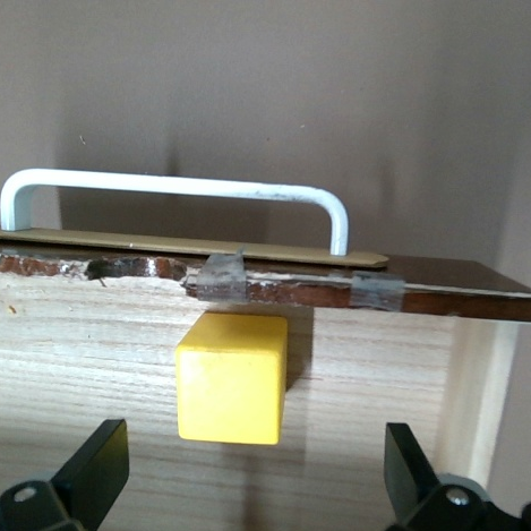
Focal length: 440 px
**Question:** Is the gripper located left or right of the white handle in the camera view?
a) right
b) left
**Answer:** a) right

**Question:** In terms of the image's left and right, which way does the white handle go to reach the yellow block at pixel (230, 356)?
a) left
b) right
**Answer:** b) right

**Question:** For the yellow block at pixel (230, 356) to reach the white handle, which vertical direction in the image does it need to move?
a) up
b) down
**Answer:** a) up

